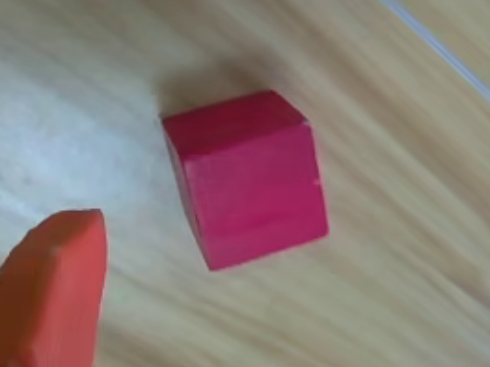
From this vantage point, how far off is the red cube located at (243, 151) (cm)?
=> 21.4 cm
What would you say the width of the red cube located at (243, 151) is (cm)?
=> 4.1 cm
